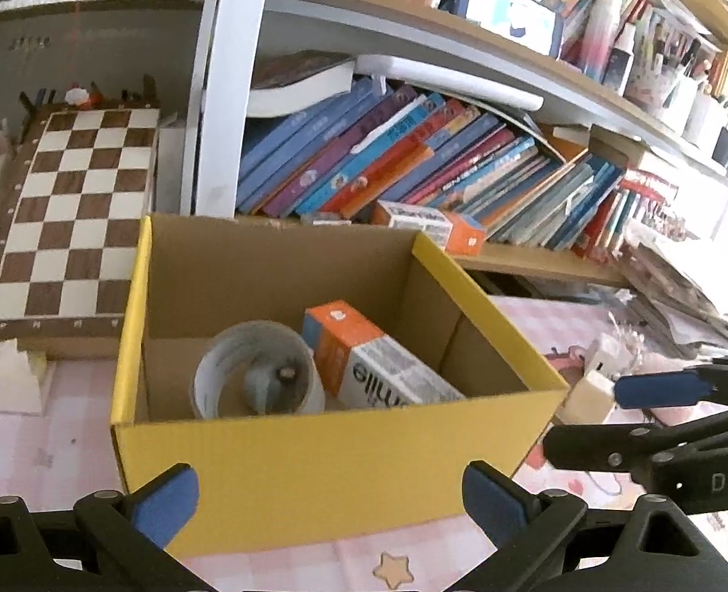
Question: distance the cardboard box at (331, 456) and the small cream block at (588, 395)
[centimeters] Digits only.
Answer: 30.1

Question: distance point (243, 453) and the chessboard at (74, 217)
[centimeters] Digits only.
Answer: 28.9

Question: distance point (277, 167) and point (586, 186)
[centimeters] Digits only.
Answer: 50.3

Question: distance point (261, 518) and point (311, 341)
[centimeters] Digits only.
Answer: 17.3

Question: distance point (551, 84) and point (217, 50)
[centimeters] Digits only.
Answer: 50.2

